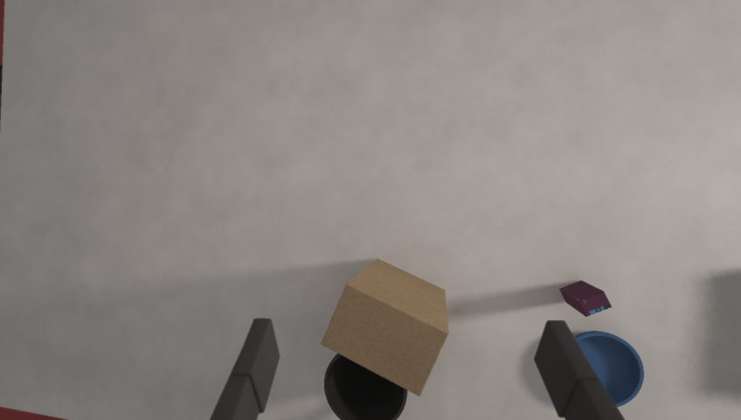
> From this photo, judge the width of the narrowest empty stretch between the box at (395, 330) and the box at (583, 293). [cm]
12.2
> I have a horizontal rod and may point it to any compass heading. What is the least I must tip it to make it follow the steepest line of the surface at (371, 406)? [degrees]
88
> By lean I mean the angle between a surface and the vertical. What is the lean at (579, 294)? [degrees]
0
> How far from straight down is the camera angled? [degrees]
11
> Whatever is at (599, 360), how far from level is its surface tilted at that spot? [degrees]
0
